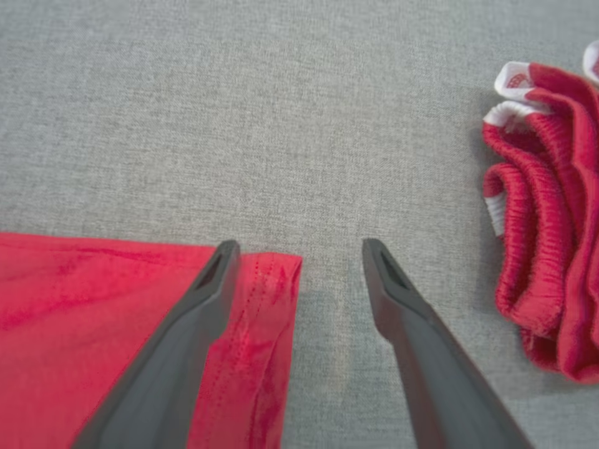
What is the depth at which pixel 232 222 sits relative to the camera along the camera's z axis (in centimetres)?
13.6

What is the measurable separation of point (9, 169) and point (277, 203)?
0.387 feet

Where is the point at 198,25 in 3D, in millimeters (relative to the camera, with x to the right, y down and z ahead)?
(-53, -104, 156)

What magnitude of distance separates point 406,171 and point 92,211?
146 millimetres

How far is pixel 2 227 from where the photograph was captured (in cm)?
12.0

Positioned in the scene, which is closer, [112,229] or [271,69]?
[112,229]

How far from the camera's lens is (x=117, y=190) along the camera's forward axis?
13.1cm

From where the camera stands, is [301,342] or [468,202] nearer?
[301,342]

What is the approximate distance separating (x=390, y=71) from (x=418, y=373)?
0.513ft

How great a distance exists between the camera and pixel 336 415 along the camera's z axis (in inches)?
5.09

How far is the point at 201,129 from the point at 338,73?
0.078 m

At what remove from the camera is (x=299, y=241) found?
139mm

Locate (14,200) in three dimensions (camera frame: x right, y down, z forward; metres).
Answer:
(-0.122, -0.010, 0.123)

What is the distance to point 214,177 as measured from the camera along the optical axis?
5.46 inches

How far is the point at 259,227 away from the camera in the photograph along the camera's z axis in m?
0.137

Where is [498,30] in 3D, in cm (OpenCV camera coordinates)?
(12.6, -12.3, 19.3)

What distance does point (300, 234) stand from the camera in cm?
14.0

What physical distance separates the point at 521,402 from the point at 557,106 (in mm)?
134

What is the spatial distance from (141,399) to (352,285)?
3.88 inches

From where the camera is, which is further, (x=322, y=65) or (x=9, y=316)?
(x=322, y=65)

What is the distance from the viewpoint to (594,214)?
11.8 cm
